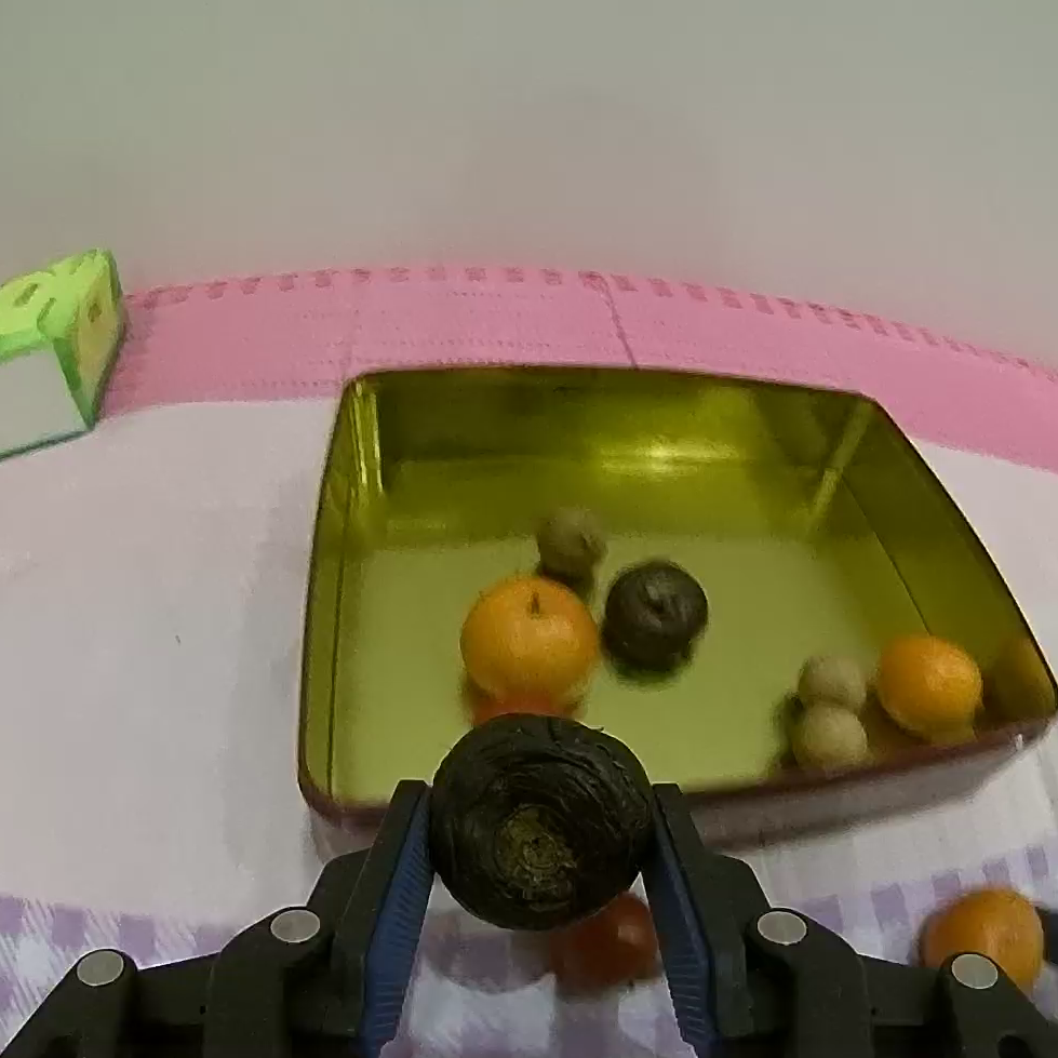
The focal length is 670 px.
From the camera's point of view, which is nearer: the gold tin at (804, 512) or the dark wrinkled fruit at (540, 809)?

I'd say the dark wrinkled fruit.

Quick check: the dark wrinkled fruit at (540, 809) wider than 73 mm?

Nope.

